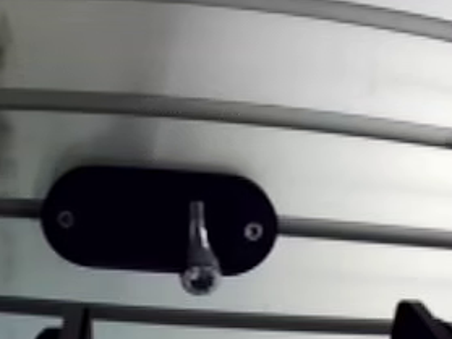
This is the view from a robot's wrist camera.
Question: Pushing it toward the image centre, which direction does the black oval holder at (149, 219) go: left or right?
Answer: Right

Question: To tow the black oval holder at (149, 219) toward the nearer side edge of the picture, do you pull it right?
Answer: No

